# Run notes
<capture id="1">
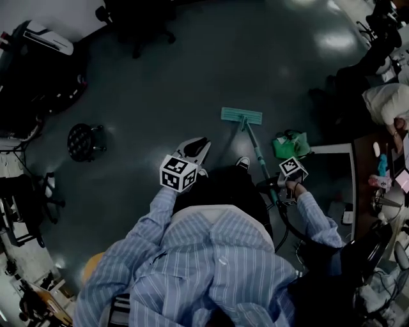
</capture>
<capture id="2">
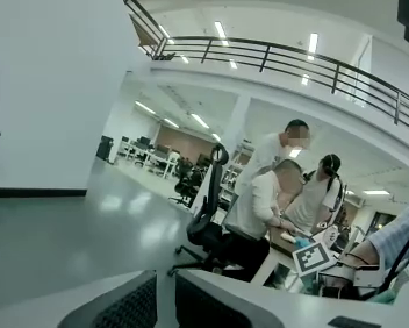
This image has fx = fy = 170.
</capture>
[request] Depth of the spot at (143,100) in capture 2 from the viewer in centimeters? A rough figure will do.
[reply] Around 496 cm.
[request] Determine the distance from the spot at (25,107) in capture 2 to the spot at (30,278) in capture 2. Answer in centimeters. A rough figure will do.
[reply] Looks like 135 cm.
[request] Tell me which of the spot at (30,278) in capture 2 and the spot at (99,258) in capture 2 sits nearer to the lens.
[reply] The closer one is the spot at (30,278) in capture 2.
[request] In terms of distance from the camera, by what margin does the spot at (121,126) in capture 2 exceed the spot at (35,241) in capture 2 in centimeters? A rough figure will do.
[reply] Around 384 cm, I think.
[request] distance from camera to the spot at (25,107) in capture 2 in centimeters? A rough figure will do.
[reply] Roughly 98 cm from the viewpoint.
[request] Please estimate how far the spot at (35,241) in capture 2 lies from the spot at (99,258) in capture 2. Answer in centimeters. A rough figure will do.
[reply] Looks like 51 cm.
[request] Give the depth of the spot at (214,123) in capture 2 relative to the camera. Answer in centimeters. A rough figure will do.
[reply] The camera is 515 cm from the spot at (214,123) in capture 2.
